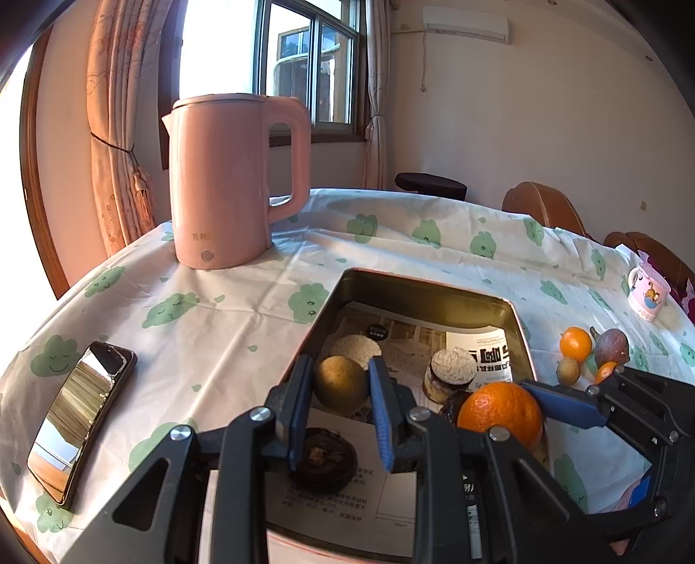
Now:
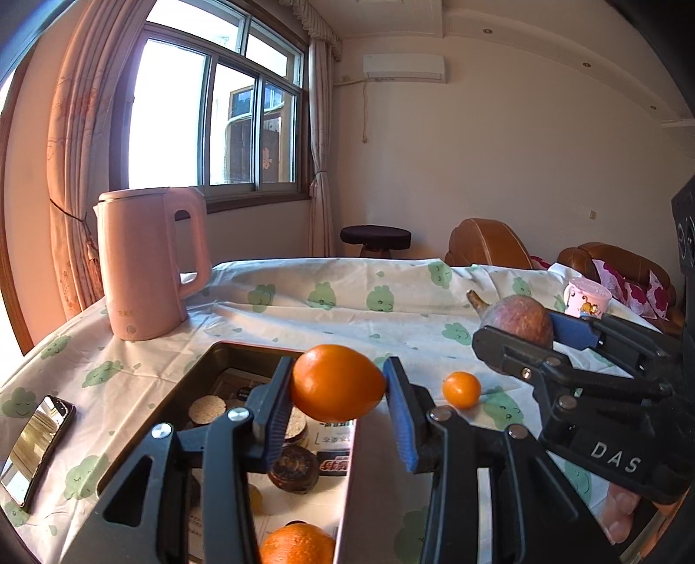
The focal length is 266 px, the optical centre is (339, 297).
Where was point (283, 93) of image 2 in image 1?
[340, 35]
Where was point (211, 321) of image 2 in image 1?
[307, 249]
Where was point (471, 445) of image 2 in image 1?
on the gripper
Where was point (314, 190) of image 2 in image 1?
[370, 133]
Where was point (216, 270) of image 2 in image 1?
[310, 195]
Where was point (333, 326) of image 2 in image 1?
[446, 266]
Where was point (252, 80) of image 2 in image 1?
[308, 21]
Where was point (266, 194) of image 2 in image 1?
[322, 132]
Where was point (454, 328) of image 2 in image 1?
[548, 286]
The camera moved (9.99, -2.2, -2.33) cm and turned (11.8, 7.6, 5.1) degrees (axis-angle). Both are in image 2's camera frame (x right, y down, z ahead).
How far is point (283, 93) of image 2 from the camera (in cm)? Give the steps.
Match in image 1: (340, 35)
Lens distortion: too large to triangulate
Depth ~ 174.3 cm
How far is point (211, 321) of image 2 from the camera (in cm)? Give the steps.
Match in image 1: (307, 249)
Lens distortion: too large to triangulate
Depth ~ 36.4 cm
